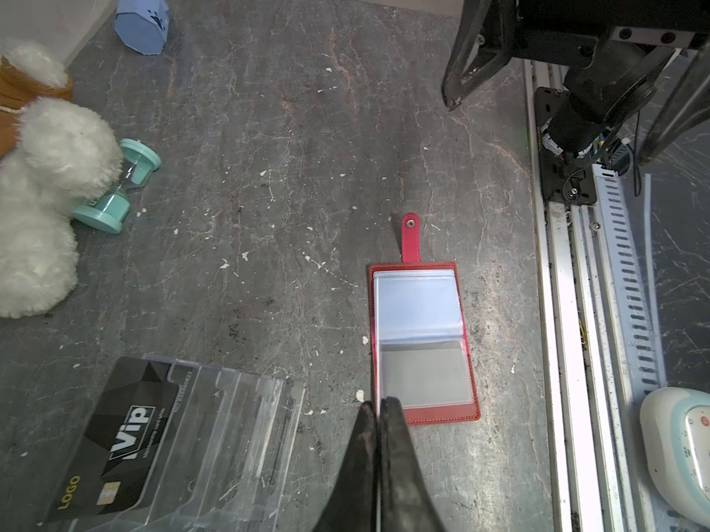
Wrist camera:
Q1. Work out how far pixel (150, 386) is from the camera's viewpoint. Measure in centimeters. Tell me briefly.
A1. I'd say 23.3 centimetres.

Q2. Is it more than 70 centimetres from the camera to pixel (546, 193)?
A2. no

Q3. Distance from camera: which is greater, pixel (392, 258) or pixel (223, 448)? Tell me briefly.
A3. Farther: pixel (392, 258)

